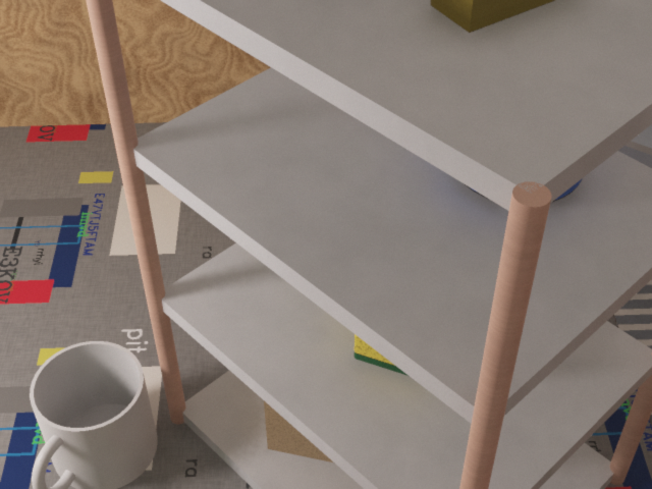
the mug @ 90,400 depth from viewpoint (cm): 83.7
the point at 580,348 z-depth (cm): 68.8
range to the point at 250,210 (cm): 57.8
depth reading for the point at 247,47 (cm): 46.1
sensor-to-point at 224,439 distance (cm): 80.7
